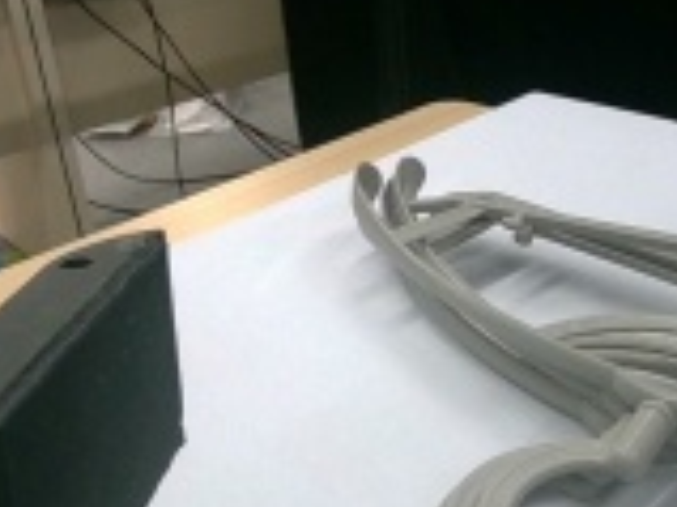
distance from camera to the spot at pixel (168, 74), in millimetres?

approximately 1784 mm

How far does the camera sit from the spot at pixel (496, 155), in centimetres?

approximately 59.4 cm

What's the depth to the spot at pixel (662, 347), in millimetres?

approximately 362 mm

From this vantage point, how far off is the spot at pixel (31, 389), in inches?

approximately 2.9 in

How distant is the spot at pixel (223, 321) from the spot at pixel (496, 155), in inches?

approximately 9.2 in

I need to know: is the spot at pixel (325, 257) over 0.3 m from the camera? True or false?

true

